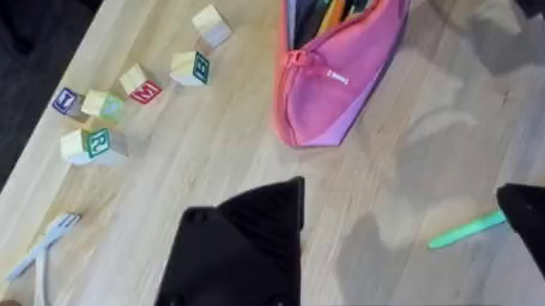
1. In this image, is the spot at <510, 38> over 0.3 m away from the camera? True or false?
true
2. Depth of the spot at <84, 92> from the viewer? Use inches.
The depth is 23.0 in.
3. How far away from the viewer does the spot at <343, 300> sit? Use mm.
It's about 388 mm away.
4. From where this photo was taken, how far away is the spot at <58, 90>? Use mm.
It's about 593 mm away.
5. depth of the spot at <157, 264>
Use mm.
The camera is 471 mm from the spot at <157, 264>.
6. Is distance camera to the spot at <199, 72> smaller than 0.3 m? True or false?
false
